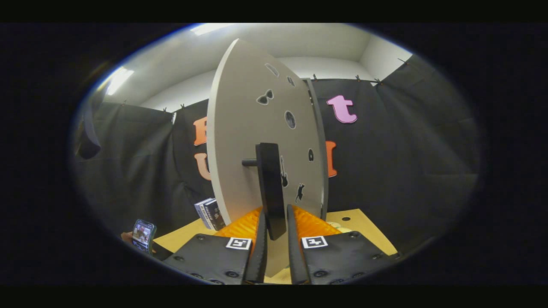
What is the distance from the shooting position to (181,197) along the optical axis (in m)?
1.022

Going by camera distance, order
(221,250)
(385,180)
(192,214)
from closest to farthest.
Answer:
(221,250) → (385,180) → (192,214)

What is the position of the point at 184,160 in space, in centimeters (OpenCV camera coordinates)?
(-83.0, 0.6, 106.3)

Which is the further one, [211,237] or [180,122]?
[180,122]

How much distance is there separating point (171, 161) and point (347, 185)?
4.807ft

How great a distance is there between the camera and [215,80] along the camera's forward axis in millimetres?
115

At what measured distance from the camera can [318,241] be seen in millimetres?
67

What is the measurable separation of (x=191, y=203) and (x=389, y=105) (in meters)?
1.867

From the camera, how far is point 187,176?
1067 millimetres

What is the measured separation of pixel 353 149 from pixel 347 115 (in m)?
0.264

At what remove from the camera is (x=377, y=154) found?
0.760m

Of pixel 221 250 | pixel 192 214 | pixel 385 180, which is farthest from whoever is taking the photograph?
pixel 192 214

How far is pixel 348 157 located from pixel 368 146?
0.561ft

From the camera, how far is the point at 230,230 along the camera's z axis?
8.7cm

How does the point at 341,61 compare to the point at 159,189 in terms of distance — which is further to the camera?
the point at 341,61

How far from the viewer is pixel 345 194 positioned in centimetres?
82.9

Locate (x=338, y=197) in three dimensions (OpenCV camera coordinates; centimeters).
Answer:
(40.9, 29.3, 84.2)

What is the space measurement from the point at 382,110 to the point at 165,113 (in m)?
1.871

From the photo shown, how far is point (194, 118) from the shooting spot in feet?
3.425

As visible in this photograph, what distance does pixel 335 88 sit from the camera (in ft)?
2.629

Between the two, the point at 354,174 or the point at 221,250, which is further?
the point at 354,174

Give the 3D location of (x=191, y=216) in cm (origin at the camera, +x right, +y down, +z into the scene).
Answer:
(-79.8, 60.4, 102.7)

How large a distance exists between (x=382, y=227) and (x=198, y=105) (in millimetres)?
1960
